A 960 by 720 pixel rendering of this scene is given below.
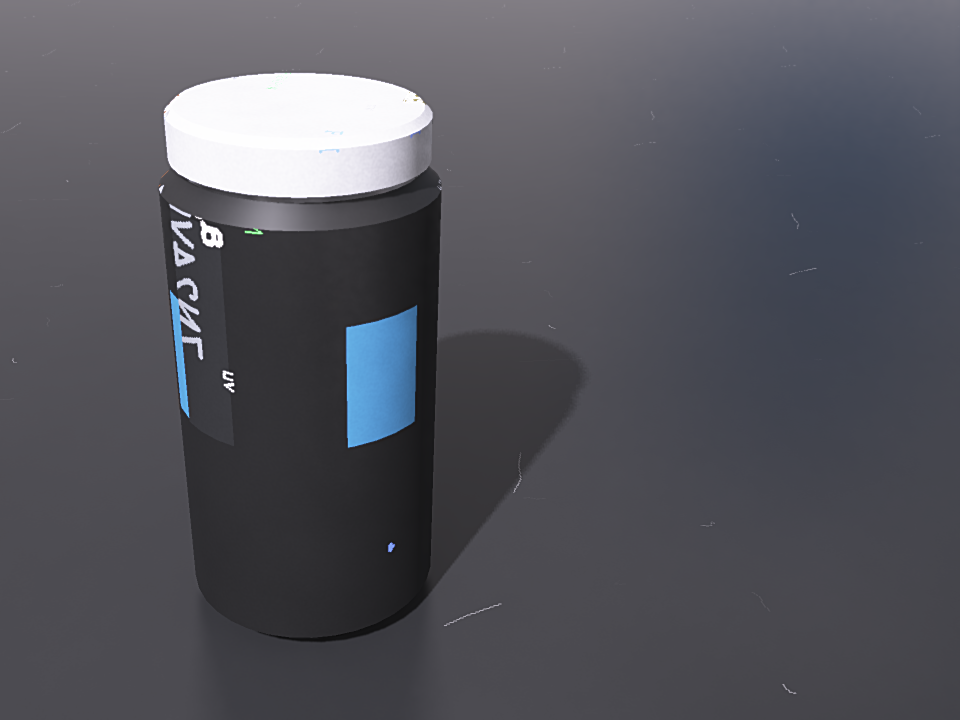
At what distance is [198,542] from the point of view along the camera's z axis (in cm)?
30.6

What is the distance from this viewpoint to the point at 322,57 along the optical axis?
96.0 centimetres

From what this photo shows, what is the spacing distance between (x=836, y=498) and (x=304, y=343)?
8.49 inches

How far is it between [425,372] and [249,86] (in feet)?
0.283

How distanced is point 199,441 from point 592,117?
597mm

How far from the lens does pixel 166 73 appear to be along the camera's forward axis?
2.899 feet

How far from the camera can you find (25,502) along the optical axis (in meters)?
0.361

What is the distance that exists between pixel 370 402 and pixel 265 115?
0.243 ft

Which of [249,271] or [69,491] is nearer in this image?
[249,271]

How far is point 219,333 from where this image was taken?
0.262m

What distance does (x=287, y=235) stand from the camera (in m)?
0.246

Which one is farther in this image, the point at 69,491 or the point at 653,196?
the point at 653,196

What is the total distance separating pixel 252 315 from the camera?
0.841ft

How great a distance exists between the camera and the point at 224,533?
11.49 inches

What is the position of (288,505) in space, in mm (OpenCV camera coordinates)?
(-49, 37, 281)

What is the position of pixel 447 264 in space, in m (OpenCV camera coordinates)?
(-0.017, -0.049, 0.557)

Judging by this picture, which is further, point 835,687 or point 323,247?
point 835,687

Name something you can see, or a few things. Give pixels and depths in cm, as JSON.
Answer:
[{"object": "jar", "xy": [304, 344], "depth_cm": 25.9}]
